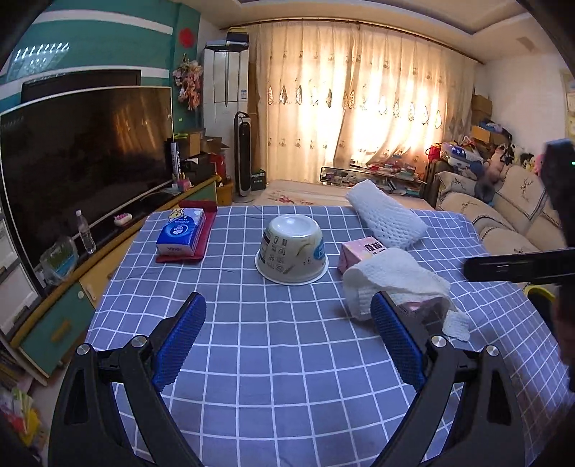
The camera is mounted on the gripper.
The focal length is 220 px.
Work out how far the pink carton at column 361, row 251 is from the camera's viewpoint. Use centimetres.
23.7 centimetres
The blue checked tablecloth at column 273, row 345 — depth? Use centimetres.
17.5 centimetres
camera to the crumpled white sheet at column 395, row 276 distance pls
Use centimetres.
18.7 centimetres
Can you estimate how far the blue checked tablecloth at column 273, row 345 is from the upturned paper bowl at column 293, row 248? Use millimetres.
102 millimetres
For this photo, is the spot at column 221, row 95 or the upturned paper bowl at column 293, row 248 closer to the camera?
The upturned paper bowl at column 293, row 248
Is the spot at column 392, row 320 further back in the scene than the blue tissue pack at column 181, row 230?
Nope
